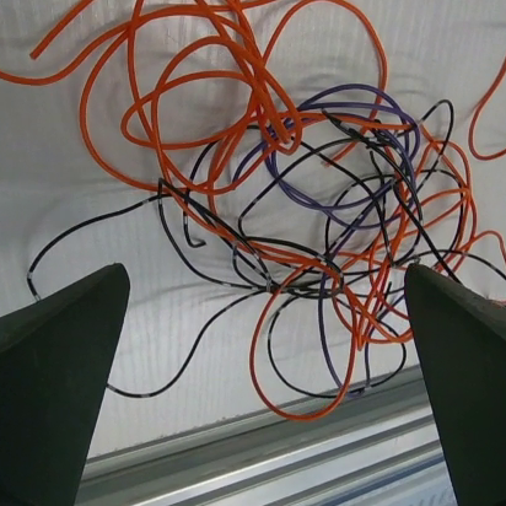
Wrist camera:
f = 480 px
How should I move, left or right, to get my gripper in line with the knot at x=328, y=205?
Measured against the claw, the knot at x=328, y=205 lies right.

If the end effector travels 30 millimetres straight along where it's pointed, does it stop short of the knot at x=328, y=205? Reply YES or NO.
YES

